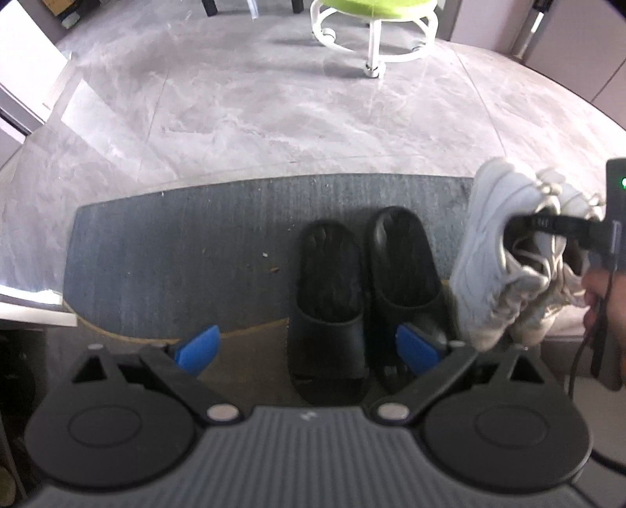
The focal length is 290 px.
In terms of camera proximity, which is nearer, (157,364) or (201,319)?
(157,364)

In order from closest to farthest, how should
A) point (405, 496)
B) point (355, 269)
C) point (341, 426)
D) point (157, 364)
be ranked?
point (405, 496) < point (341, 426) < point (157, 364) < point (355, 269)

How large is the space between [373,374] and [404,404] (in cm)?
31.3

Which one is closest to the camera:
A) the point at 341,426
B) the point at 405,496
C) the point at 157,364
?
the point at 405,496

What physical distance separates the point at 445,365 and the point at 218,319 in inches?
15.03

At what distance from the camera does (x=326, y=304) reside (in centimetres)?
36.9

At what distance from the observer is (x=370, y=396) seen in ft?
1.121

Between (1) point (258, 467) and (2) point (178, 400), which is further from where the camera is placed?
(2) point (178, 400)

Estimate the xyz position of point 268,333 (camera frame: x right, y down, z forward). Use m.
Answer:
(-0.061, 0.104, 0.398)

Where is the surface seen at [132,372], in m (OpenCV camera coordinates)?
(-0.061, 0.038, 0.080)

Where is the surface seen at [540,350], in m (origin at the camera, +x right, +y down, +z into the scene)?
(0.335, 0.134, 0.314)

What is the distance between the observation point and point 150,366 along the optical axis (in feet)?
0.256

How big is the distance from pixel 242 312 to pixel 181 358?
0.318m

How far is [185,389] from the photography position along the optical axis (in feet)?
0.227

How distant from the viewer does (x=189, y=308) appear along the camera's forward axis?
0.422 metres

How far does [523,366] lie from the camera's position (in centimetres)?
7.3

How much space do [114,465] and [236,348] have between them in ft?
1.248

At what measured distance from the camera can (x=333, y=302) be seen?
0.369 metres

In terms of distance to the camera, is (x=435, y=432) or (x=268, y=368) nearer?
(x=435, y=432)

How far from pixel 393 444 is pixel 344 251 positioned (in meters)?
0.345

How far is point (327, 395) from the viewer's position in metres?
0.336

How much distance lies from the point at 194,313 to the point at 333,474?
0.422 meters

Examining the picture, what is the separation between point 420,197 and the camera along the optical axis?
420mm
